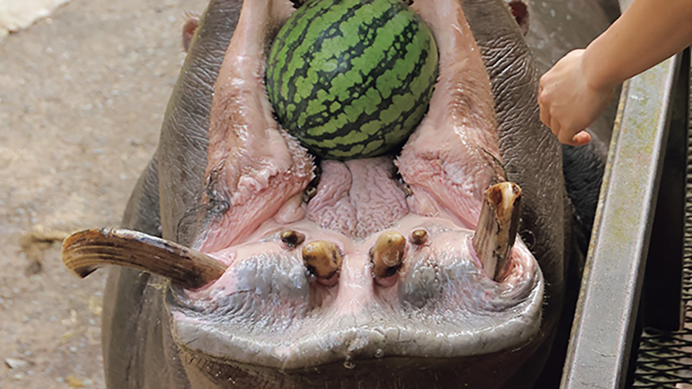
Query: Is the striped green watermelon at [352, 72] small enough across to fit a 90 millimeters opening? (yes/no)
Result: No
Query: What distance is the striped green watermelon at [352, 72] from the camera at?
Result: 219.1 centimeters
